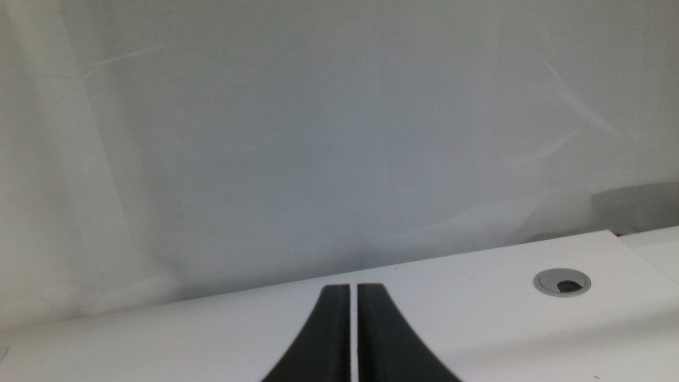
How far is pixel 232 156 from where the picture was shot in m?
0.597

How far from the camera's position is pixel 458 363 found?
438 millimetres

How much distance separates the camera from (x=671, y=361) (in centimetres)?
39.9

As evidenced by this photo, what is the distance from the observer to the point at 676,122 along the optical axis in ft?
2.056

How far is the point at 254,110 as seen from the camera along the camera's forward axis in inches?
22.74

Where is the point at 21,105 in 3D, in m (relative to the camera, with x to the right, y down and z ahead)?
(-0.371, -0.100, 0.564)

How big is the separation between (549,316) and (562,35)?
0.328 m

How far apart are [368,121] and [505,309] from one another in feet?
0.867

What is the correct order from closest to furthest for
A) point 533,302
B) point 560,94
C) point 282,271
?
1. point 533,302
2. point 560,94
3. point 282,271

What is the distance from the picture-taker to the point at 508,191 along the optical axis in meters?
0.637

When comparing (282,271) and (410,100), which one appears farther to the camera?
(282,271)

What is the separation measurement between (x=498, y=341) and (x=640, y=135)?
36.4 centimetres

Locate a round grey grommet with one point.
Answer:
(561, 281)

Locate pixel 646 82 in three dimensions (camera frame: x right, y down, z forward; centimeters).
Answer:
(38.5, -13.6, 60.4)

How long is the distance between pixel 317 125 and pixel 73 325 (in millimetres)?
411

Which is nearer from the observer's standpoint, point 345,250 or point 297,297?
point 297,297

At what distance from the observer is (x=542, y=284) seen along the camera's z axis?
0.534m

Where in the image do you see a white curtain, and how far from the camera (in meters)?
(317,126), 0.588 meters

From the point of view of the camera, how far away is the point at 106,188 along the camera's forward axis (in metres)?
0.602
